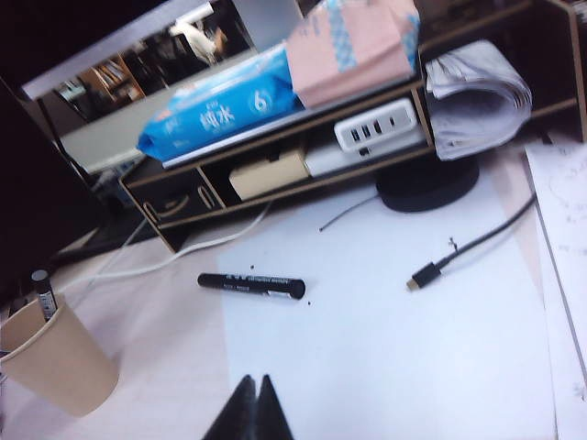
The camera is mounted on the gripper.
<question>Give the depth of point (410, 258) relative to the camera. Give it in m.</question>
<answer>0.348 meters</answer>
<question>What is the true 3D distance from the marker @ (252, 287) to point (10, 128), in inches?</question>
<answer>15.4 inches</answer>
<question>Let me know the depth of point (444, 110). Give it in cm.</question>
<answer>38.4 centimeters</answer>
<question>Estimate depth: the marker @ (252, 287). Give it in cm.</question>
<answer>39.2 centimeters</answer>
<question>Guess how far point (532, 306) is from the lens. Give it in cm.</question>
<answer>26.4 centimeters</answer>
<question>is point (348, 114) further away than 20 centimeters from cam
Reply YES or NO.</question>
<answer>YES</answer>
